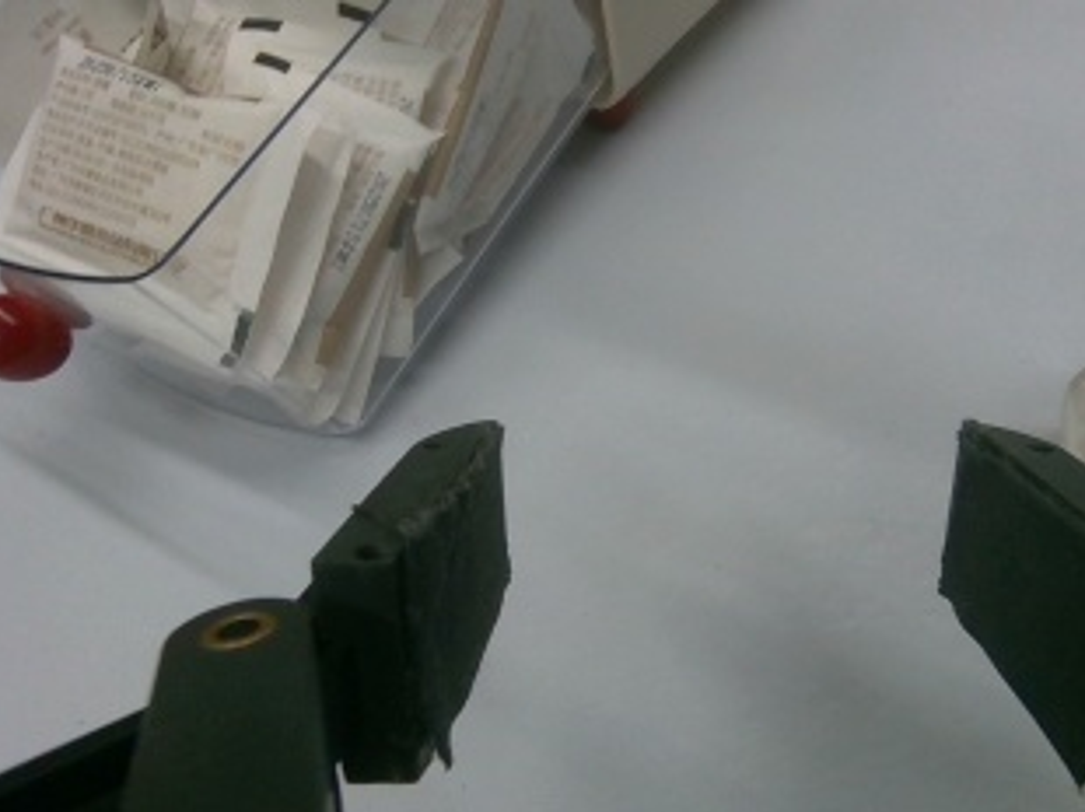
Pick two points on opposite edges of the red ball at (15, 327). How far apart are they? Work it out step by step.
True size ≈ 1.6 cm
Edges: (15, 295), (15, 379)
Size in pixels = 379 - 295 = 84 px
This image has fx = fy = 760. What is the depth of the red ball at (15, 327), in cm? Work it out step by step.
Distance = focal length · true size / size in pixels = 760 · 1.6 / 84 = 14.5 cm
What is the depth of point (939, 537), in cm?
14.1
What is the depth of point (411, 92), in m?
0.15
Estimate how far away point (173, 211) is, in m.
0.14
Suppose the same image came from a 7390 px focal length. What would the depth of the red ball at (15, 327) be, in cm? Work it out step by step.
Distance = focal length · true size / size in pixels = 7390 · 1.6 / 84 = 140.8 cm
